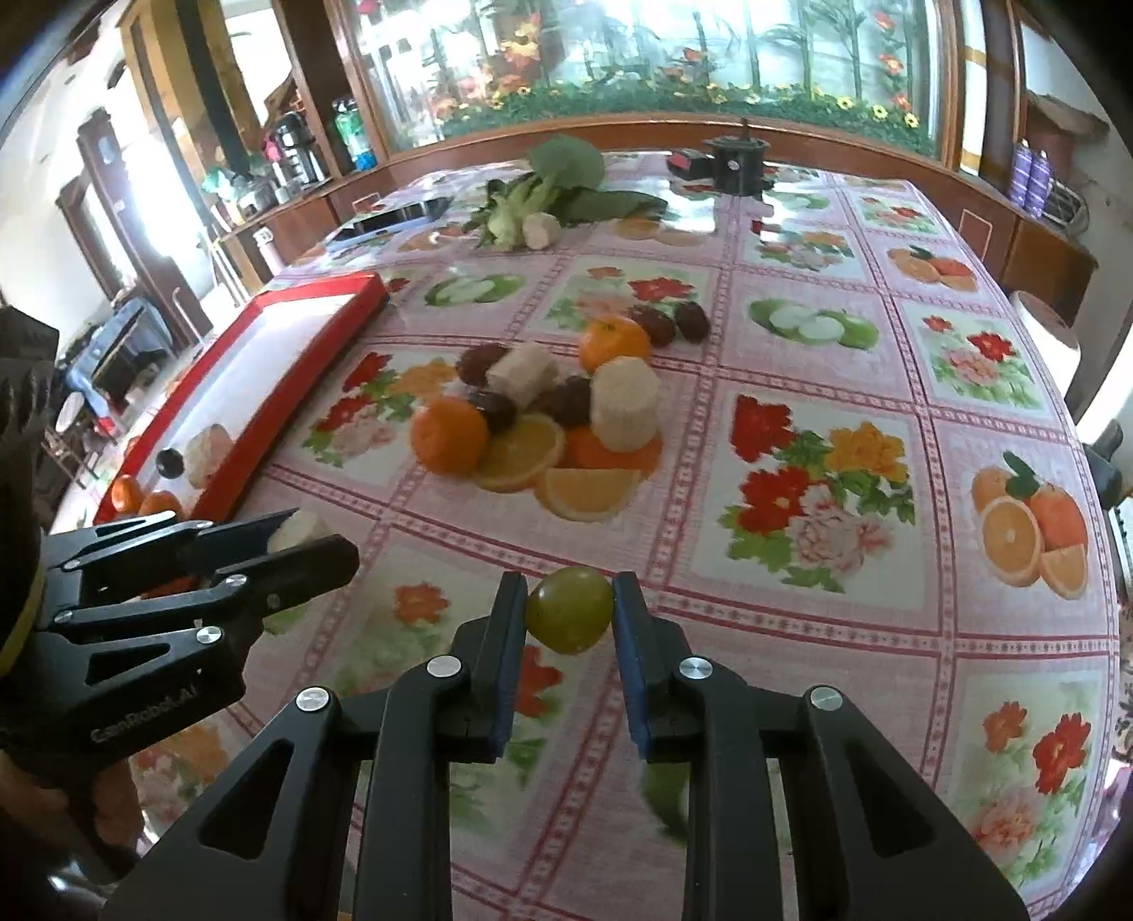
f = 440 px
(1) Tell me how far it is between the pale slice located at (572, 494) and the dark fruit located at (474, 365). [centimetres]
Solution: 9.0 centimetres
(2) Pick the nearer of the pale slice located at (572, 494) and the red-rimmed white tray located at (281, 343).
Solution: the pale slice
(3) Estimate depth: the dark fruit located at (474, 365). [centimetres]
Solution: 21.9 centimetres
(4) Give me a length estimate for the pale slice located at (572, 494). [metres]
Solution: 0.040 metres
